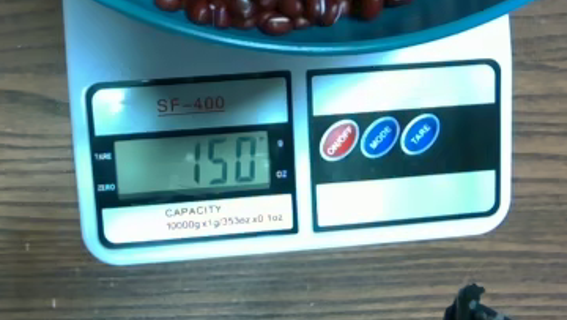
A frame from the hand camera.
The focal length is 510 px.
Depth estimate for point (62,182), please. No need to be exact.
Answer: It's 18 cm away.
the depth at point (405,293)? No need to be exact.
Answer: Its depth is about 21 cm.
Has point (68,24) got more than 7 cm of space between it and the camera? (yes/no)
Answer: yes
